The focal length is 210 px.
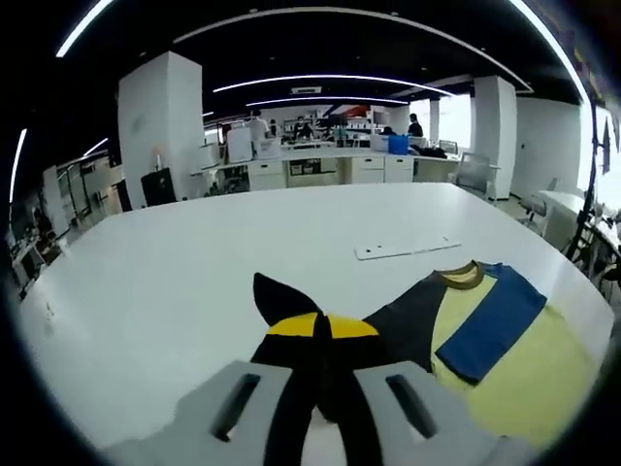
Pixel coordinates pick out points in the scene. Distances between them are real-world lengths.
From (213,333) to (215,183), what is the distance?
2.606 meters

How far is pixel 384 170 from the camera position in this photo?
7.411 ft

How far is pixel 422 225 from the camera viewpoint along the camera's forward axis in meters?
0.561

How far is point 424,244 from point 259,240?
1.414ft

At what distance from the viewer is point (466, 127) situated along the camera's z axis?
382.2 cm

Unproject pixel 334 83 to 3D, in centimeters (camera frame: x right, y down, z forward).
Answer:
(41.8, -427.7, 495.7)

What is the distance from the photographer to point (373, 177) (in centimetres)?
227.6

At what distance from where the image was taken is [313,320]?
0.344 feet

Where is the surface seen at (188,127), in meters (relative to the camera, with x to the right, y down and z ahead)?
(-1.688, -1.304, 2.006)

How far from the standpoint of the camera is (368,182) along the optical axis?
2302mm

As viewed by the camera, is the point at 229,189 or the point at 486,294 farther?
the point at 229,189

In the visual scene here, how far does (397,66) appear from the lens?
11.239 feet

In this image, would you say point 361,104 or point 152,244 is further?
point 361,104

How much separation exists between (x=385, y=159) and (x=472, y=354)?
2318 millimetres

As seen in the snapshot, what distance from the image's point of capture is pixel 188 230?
618mm

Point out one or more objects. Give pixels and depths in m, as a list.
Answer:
- wide white table [194, 262]: 0.443 m
- dark cabinet [157, 185]: 1.696 m
- white pillar [160, 120]: 1.517 m
- thin white strip [406, 248]: 0.463 m

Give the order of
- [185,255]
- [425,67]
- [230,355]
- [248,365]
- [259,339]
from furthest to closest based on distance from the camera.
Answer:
1. [425,67]
2. [185,255]
3. [259,339]
4. [230,355]
5. [248,365]

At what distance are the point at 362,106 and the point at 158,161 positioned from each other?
618.5 centimetres
